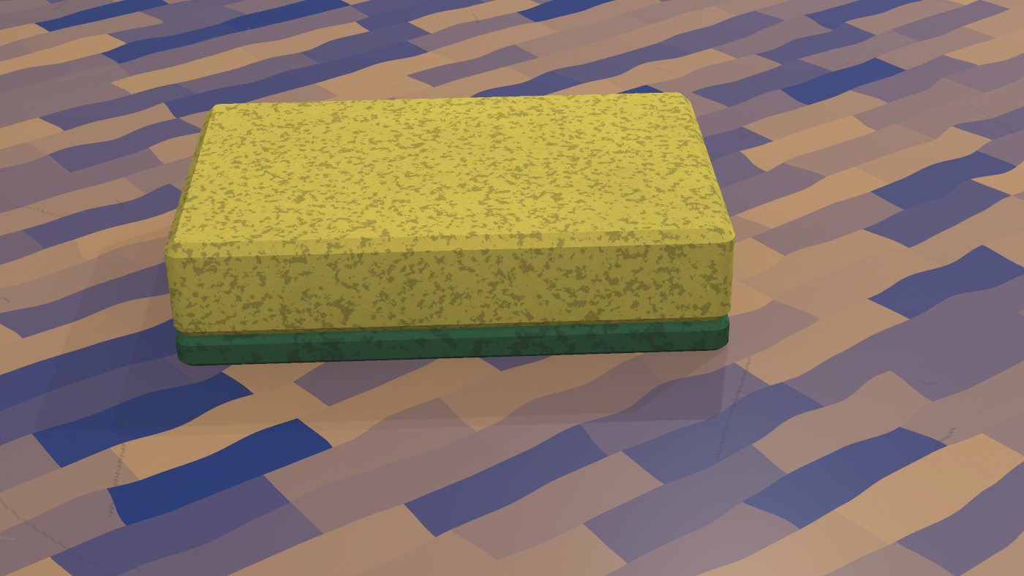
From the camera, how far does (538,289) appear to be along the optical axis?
305 millimetres

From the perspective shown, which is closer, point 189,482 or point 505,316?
point 189,482

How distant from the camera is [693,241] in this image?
0.988 ft

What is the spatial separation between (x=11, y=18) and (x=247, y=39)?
7.3 centimetres

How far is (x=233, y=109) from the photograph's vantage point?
0.352m

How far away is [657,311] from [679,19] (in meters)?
0.181

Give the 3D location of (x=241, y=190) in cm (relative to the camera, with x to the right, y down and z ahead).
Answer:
(-5.2, -1.9, 31.8)

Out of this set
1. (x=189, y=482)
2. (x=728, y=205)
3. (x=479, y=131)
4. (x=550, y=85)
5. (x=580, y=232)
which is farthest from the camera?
(x=550, y=85)

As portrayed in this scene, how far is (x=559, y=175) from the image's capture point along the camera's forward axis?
322 millimetres

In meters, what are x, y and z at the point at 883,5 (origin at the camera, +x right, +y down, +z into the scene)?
(0.107, -0.081, 0.477)

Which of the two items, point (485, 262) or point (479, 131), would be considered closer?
point (485, 262)

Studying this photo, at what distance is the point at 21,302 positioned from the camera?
1.091 feet

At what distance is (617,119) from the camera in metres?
0.345

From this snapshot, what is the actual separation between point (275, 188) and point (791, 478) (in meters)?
0.113

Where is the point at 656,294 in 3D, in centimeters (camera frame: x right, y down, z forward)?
(2.7, 0.1, 30.6)

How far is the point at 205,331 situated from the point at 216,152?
4.4cm

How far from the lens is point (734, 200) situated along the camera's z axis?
1.210 ft

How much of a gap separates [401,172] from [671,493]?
3.52 inches

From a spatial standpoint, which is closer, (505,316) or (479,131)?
(505,316)

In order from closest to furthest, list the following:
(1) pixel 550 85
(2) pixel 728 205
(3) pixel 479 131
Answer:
(3) pixel 479 131 → (2) pixel 728 205 → (1) pixel 550 85

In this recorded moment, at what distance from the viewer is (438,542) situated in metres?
0.264

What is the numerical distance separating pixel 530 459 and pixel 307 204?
68 mm

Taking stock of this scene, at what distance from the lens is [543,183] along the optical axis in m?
0.319
